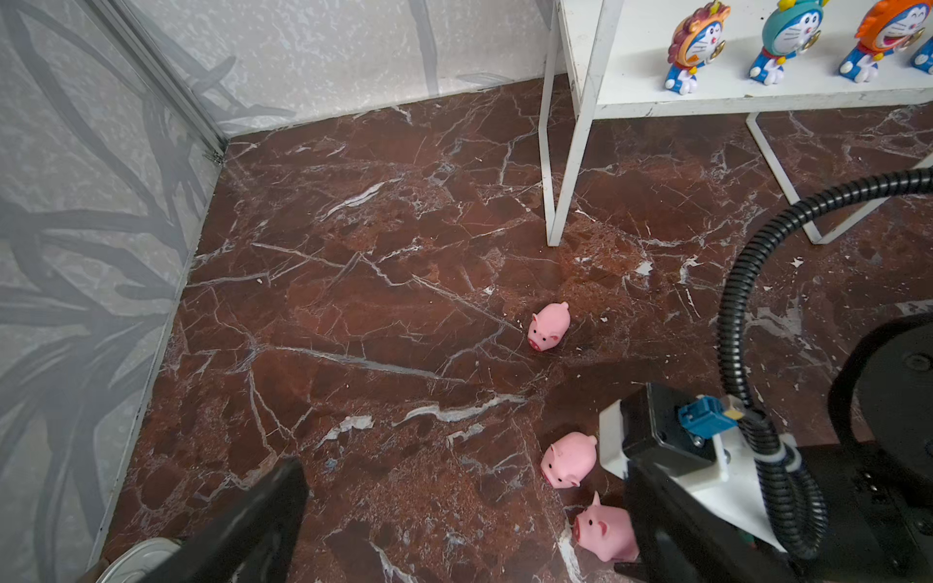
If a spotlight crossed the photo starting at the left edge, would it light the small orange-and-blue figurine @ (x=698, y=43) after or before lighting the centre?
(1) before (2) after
(2) after

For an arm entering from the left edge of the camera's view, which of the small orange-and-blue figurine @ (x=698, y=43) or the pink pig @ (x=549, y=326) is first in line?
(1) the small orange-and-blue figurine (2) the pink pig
(2) the pink pig

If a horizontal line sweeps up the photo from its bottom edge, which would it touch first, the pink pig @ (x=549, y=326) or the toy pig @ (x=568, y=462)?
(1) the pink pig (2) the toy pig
(2) the toy pig

